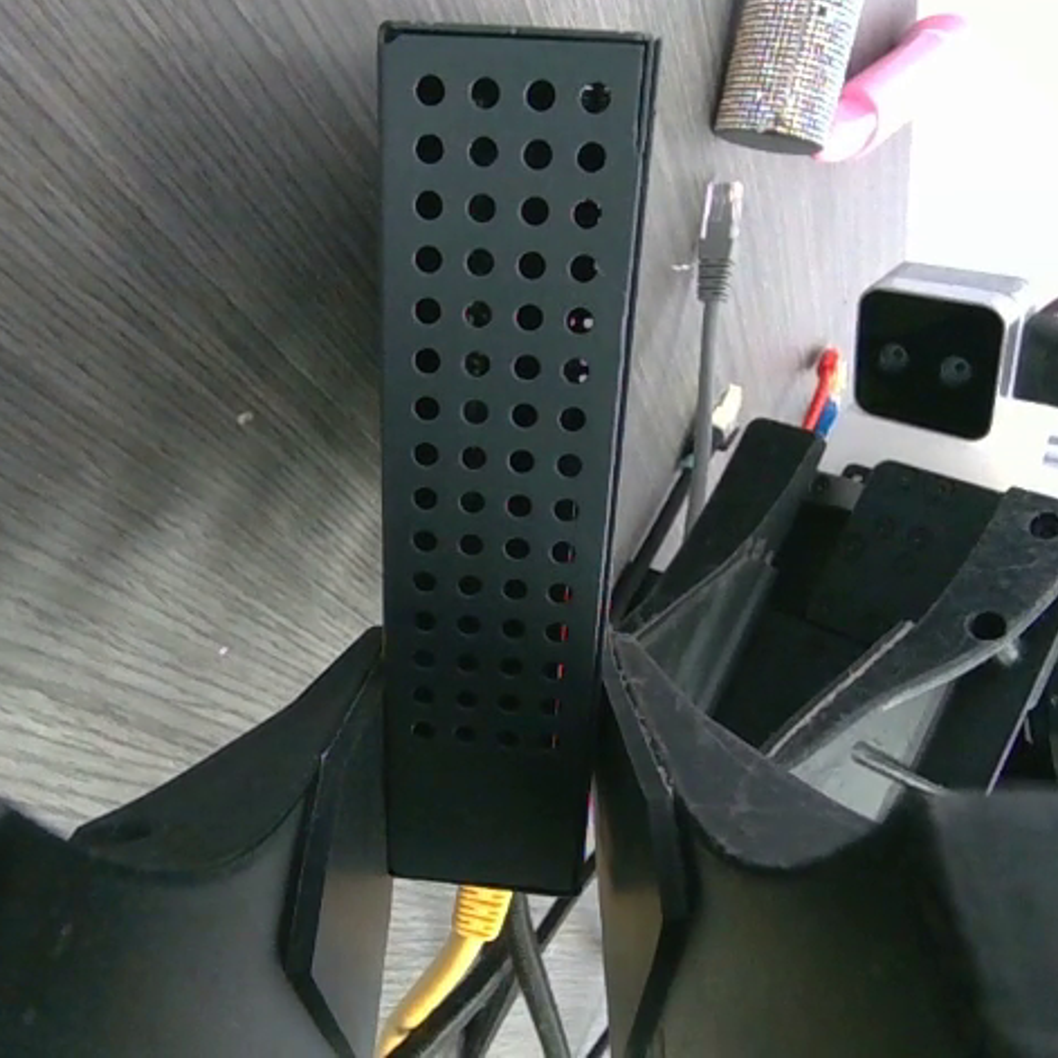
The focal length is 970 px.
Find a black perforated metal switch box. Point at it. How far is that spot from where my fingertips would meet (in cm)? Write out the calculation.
Where the fingertips would meet: pixel (483, 639), depth ~ 14.9 cm
Black perforated metal switch box: pixel (515, 108), depth ~ 9.6 cm
Forward = object depth - fingertip depth = 9.6 - 14.9 = -5.3 cm
Right of the fingertips ~ 0.4 cm
Down from the fingertips ~ -5.9 cm
Distance = sqrt(forward**2 + right**2 + down**2) = sqrt((-5.3)**2 + 0.4**2 + (-5.9)**2) = 7.9 cm
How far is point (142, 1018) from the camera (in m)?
0.05
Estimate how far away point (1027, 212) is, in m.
0.69
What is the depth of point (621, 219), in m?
0.10
